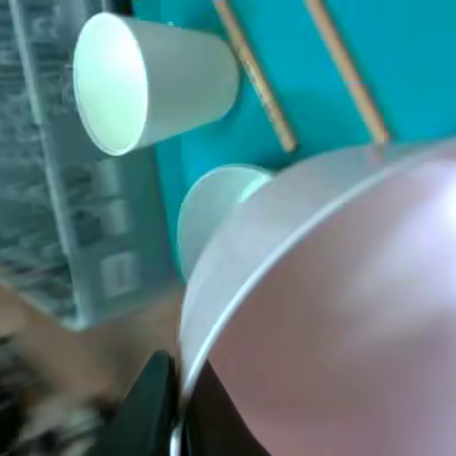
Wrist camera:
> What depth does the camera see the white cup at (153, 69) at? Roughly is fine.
0.21 meters
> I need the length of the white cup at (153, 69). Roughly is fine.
0.10 meters
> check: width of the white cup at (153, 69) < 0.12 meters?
yep
